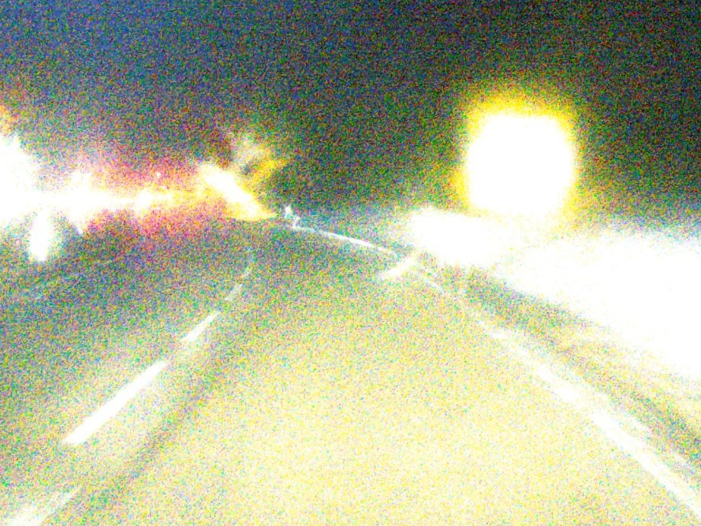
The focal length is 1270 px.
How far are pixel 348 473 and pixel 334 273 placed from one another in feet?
64.7

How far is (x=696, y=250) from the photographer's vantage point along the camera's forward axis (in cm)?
1769

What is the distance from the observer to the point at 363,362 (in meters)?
12.4

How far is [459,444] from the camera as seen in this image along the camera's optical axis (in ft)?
26.8

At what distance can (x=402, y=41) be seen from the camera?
26.7 metres

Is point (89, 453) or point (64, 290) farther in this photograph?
point (64, 290)

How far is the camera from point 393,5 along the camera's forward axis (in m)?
26.8

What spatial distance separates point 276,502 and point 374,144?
67.3 ft

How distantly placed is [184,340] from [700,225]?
9801mm

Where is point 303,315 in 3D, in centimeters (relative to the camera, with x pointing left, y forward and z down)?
(64, 1758, 69)

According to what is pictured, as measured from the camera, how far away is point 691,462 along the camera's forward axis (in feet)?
25.1

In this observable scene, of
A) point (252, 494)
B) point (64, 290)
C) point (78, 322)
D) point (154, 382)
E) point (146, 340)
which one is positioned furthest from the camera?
point (64, 290)

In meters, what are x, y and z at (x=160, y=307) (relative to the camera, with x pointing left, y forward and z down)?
(2.77, 18.72, 0.61)

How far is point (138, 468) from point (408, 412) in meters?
2.57

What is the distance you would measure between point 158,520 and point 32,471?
48.1 inches

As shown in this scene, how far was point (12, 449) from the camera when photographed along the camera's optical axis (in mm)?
8244

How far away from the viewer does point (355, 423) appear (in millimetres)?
9030

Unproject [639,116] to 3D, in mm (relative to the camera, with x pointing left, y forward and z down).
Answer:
(-6085, 26571, -2949)

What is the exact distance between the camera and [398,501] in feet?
22.2

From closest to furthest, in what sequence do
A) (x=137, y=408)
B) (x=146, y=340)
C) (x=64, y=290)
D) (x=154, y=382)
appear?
(x=137, y=408) < (x=154, y=382) < (x=146, y=340) < (x=64, y=290)

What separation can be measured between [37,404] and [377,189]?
17758mm

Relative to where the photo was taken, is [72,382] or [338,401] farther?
[72,382]

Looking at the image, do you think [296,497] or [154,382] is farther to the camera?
[154,382]
